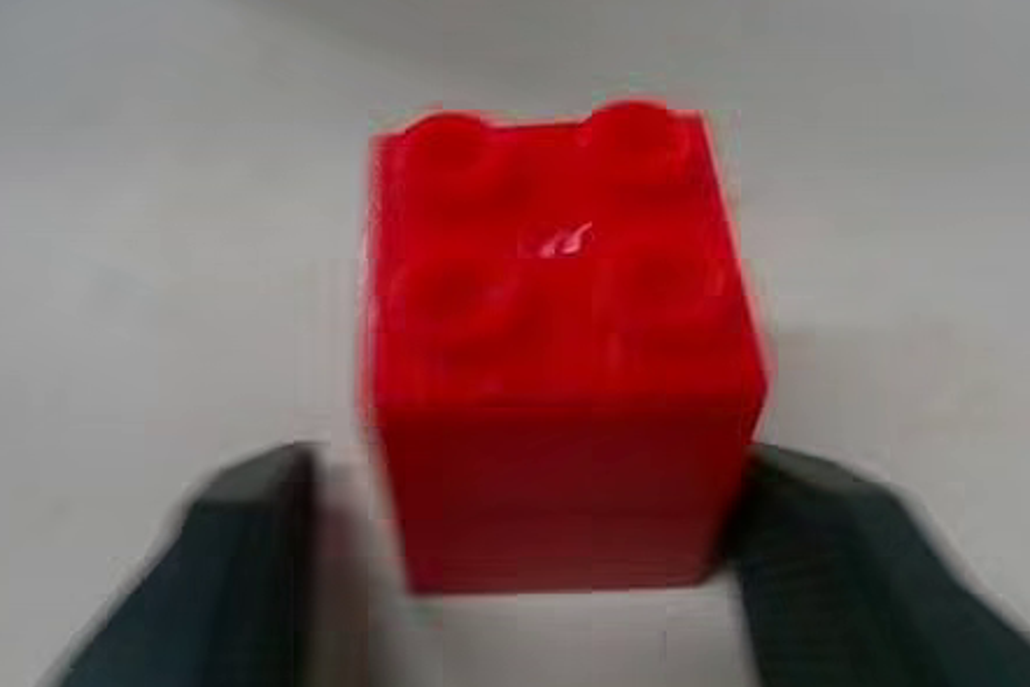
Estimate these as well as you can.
To fit around the red cube, the fingers should spread 35 mm.
